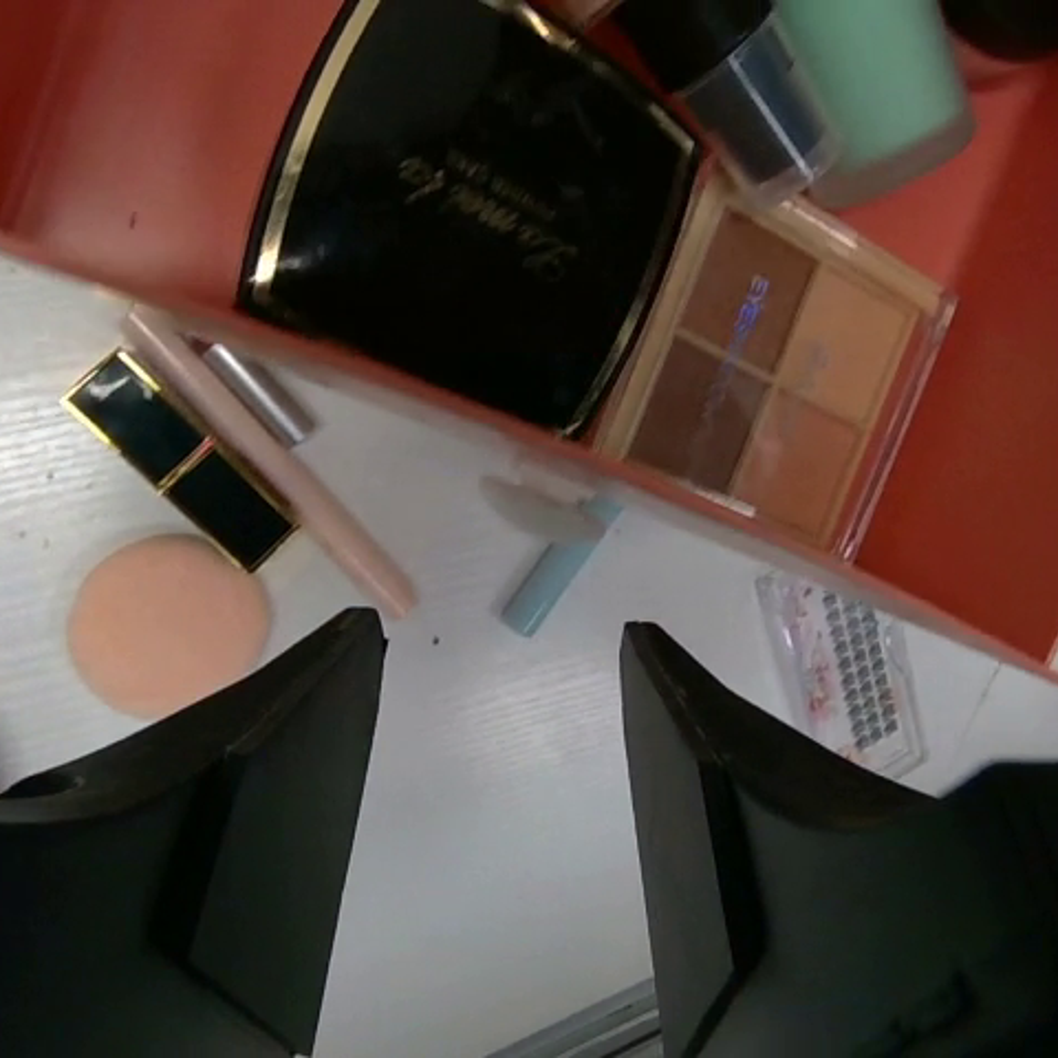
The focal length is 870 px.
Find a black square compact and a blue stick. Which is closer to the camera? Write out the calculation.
Black square compact: pixel (468, 197), depth ≈ 13.7 cm
Blue stick: pixel (554, 569), depth ≈ 32.1 cm
Depths: 13.7 < 32.1
Closer to the camera: black square compact
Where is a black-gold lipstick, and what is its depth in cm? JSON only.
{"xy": [177, 457], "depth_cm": 26.0}
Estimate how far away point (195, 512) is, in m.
0.262
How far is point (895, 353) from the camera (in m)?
0.190
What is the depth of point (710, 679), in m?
0.112
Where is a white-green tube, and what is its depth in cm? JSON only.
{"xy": [876, 89], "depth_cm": 15.1}
